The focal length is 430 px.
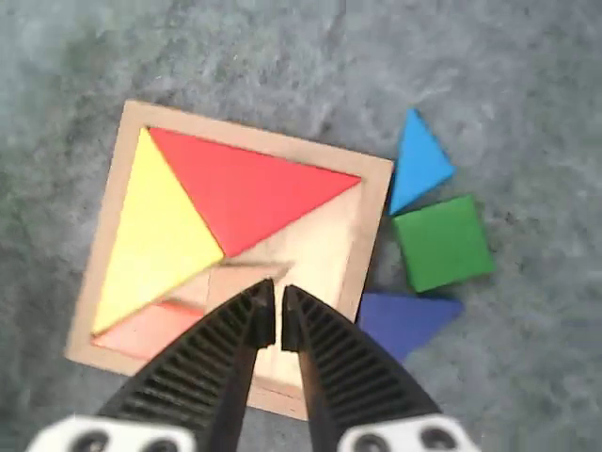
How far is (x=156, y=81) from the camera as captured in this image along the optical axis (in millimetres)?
199

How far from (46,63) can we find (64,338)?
13.1 centimetres

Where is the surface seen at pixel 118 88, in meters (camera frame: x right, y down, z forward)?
(-0.084, -0.062, 0.200)

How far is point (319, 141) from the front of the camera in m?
0.197

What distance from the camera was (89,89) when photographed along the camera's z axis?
0.660ft

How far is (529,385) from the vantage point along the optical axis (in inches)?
7.81

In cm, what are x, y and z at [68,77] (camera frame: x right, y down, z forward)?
(-10.8, -6.7, 20.1)

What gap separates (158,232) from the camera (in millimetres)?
190

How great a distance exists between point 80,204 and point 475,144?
0.186 m

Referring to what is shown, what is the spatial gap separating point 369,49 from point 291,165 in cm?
6.4

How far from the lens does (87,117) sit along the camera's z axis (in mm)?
202

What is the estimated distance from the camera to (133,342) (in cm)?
19.3

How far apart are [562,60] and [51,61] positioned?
0.234m

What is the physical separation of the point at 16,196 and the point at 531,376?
0.257 metres

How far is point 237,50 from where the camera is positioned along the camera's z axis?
19.7 cm

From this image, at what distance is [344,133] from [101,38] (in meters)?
0.122

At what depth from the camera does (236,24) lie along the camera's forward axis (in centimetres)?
19.7

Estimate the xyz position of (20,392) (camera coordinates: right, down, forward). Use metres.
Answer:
(-0.136, 0.084, 0.209)
